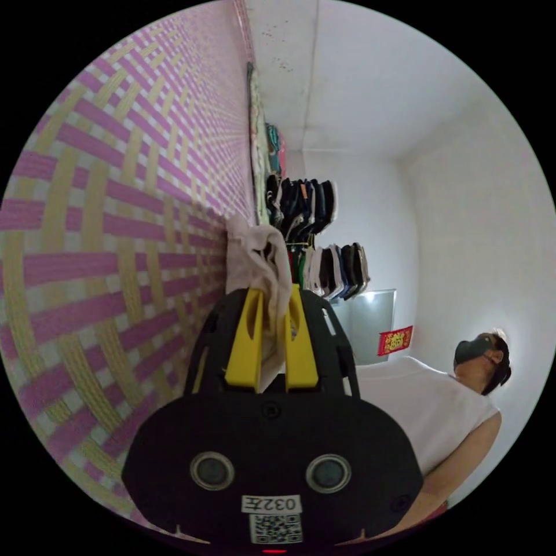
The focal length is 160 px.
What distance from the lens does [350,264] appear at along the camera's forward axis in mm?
791

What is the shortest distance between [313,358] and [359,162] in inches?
102.22

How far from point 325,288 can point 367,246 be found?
1.490 m

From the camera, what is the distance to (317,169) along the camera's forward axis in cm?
175.9

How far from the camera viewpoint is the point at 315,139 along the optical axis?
4.916 feet

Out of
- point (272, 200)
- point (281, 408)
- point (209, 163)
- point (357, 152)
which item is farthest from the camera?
point (357, 152)

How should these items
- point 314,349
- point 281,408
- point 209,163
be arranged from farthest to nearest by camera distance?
1. point 209,163
2. point 314,349
3. point 281,408

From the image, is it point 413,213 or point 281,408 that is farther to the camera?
point 413,213

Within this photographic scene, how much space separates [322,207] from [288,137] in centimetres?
147.6

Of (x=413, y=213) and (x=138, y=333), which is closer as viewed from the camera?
(x=138, y=333)

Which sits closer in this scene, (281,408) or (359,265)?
(281,408)

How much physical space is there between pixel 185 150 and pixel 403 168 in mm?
2953

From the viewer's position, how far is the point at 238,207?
1.304 ft

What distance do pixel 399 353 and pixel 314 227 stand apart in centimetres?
232.0

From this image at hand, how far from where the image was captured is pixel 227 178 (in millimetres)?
310

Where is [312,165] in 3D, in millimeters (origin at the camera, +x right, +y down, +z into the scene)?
(420, -1519, 1751)

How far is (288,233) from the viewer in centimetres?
102.7

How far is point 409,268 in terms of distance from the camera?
72.39 inches

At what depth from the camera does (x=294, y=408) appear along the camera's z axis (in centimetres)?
4.6

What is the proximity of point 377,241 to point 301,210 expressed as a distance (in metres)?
1.555

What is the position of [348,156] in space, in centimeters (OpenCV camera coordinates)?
(93.5, -172.8, 170.4)

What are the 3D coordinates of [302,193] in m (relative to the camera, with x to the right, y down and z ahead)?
(0.118, -0.477, 0.786)

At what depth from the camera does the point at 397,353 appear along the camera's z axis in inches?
76.15
